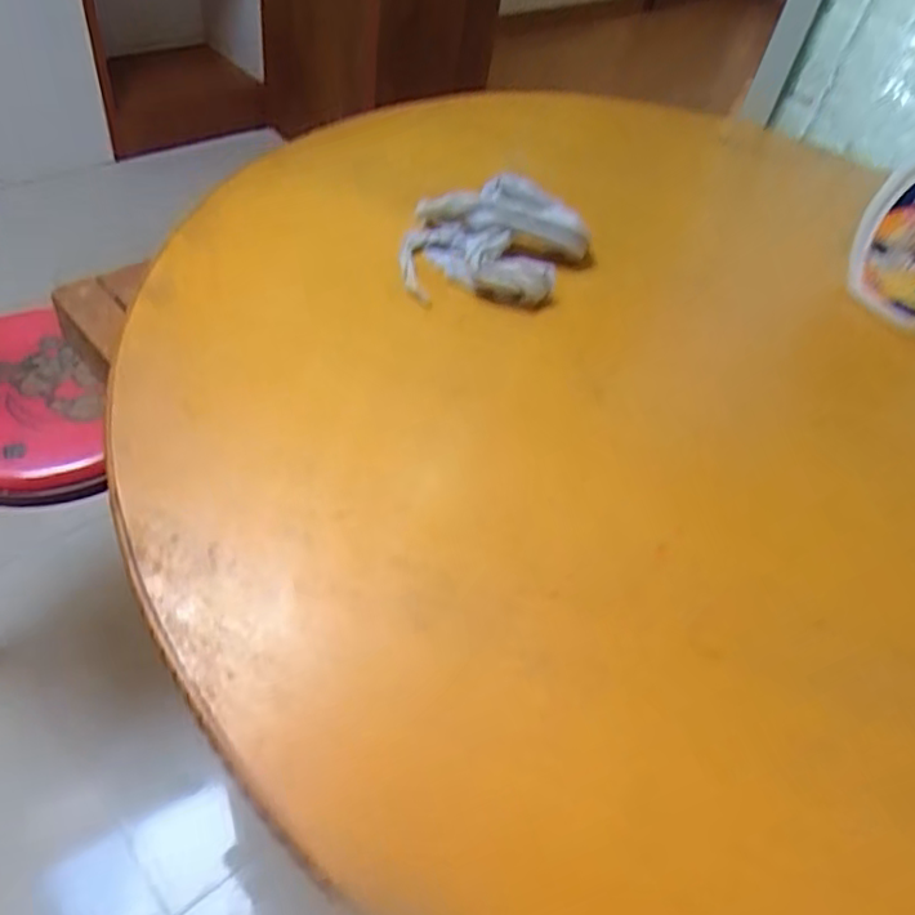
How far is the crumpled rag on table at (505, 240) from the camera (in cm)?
55.0
